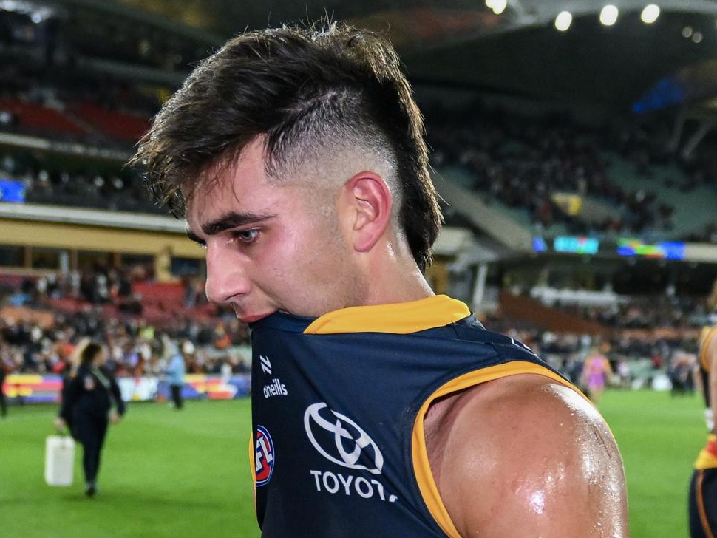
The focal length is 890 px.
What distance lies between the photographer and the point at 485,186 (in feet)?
164

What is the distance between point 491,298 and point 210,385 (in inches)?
966

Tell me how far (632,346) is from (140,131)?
82.9 feet

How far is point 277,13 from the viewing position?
4056cm

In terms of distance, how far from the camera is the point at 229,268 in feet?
4.75

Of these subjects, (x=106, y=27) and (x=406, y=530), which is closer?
(x=406, y=530)

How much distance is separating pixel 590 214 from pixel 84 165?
27622 millimetres

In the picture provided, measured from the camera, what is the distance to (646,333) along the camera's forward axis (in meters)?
44.1

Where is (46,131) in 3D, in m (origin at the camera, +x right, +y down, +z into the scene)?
(-13.63, -6.02, 38.87)

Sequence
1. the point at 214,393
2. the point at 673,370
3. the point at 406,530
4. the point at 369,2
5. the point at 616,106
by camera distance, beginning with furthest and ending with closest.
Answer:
the point at 616,106 → the point at 369,2 → the point at 673,370 → the point at 214,393 → the point at 406,530

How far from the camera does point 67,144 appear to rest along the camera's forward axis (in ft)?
128

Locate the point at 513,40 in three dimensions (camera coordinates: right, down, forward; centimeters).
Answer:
(862, -1273, 4958)

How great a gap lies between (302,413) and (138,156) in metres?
0.57

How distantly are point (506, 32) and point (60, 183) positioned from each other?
23.0 metres

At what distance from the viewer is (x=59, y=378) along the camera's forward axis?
77.4 ft

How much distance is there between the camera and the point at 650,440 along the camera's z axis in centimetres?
1714

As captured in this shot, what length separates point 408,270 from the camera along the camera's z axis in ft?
5.01

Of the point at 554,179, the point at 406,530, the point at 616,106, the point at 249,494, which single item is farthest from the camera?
the point at 616,106

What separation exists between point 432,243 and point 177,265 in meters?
41.4

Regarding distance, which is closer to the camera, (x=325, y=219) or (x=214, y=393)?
(x=325, y=219)

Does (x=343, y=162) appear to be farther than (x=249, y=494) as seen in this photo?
No

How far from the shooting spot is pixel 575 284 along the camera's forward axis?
172 ft

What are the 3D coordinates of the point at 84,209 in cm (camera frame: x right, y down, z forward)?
(-1166, -253, 3791)
